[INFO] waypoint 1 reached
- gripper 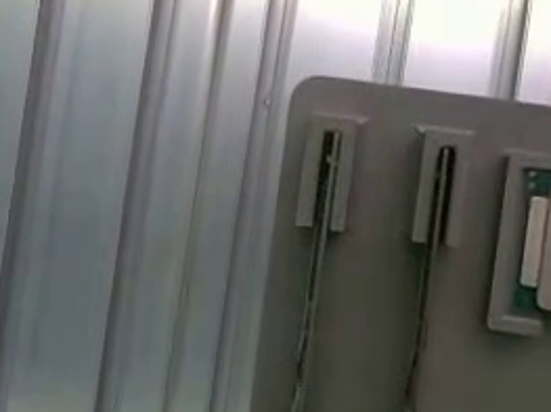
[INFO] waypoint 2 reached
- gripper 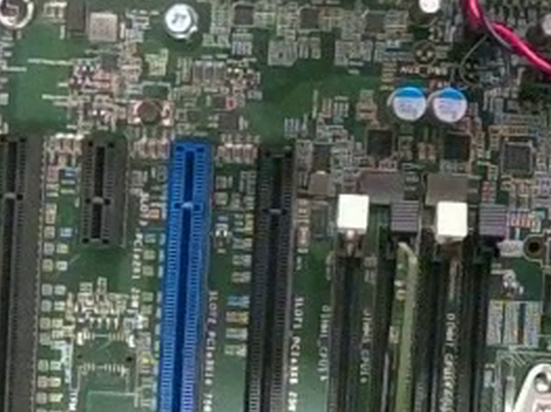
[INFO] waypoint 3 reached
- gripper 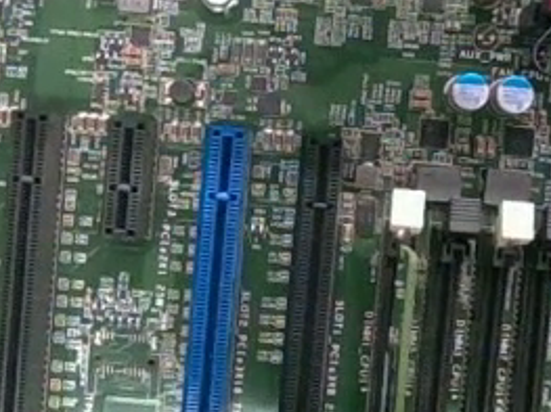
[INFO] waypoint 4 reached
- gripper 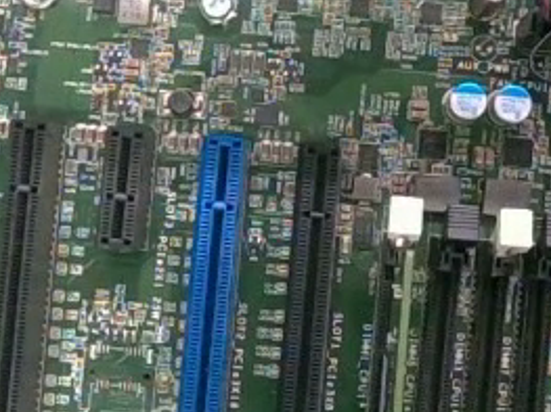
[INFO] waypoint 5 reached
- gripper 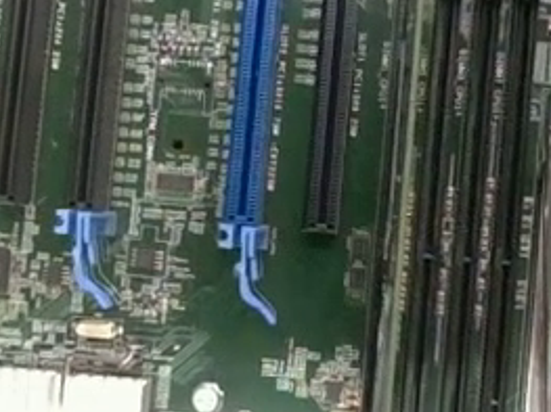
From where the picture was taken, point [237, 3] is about 0.22 m away.
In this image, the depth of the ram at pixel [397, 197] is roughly 0.22 m.
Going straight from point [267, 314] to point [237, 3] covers 0.08 m.
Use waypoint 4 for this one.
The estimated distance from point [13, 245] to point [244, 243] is 0.05 m.
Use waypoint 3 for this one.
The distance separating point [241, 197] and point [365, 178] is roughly 0.03 m.
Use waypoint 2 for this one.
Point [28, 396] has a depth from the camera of 0.21 m.
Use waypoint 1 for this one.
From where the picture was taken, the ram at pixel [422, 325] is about 0.27 m away.
